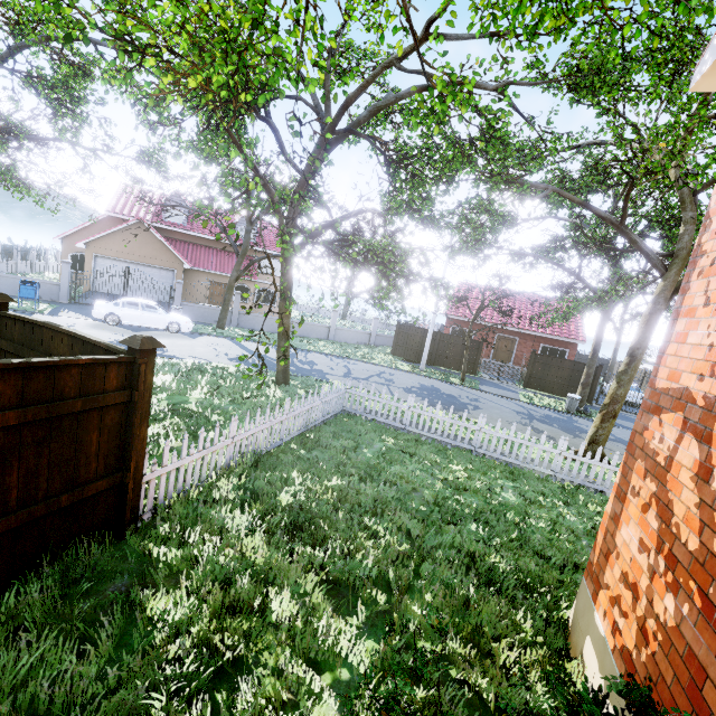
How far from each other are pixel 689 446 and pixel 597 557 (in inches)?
74.5

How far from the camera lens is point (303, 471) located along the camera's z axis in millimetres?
6852

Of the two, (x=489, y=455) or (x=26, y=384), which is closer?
(x=26, y=384)

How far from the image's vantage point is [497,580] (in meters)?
4.91

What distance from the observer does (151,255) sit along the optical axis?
26.0 metres

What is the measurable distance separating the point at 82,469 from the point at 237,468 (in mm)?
2829

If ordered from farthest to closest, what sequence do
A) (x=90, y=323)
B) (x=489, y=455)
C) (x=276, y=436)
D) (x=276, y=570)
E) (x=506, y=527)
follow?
(x=90, y=323) → (x=489, y=455) → (x=276, y=436) → (x=506, y=527) → (x=276, y=570)

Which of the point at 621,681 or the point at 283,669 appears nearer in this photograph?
the point at 621,681

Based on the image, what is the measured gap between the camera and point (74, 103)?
53.7 ft

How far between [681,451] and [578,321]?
29.5 metres

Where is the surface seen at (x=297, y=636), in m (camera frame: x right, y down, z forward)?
(-0.61, 2.79, 3.59)

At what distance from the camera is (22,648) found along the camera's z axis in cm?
286

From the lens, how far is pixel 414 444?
977 centimetres

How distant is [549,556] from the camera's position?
567 cm

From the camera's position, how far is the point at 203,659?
3.12 meters

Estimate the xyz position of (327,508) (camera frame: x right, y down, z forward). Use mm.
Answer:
(-469, 2295, 5461)

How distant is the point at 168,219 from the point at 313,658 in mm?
35117

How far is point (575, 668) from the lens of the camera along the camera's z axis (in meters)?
3.70

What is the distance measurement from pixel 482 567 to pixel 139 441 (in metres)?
4.95

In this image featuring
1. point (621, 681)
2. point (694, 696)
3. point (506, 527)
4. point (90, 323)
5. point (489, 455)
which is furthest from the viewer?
point (90, 323)

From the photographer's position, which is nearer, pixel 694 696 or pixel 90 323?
pixel 694 696

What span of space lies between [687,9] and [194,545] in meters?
8.77

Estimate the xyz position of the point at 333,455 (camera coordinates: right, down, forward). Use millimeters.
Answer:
(-533, 2167, 7926)
